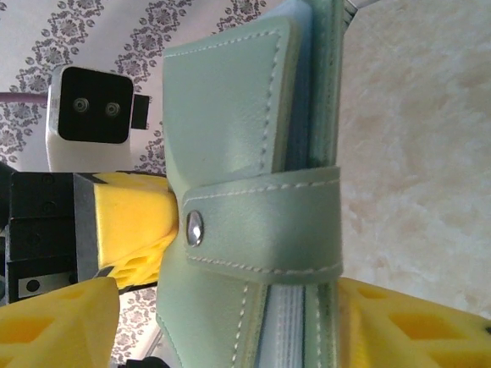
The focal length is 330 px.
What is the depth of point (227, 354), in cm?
8.4
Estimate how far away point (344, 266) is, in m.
0.41
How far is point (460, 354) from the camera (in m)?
0.06
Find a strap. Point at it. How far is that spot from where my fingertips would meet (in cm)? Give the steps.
Where the fingertips would meet: pixel (222, 294), depth ≈ 9.3 cm
Strap: pixel (269, 227), depth ≈ 7.1 cm
Ahead = object depth − fingertip depth = 7.1 − 9.3 = -2.2 cm
Right of the fingertips ≈ 1.0 cm
Down from the fingertips ≈ -2.3 cm
Distance = √(ahead² + right² + down²) = √((-2.2)² + 1.0² + (-2.3)²) = 3.3 cm
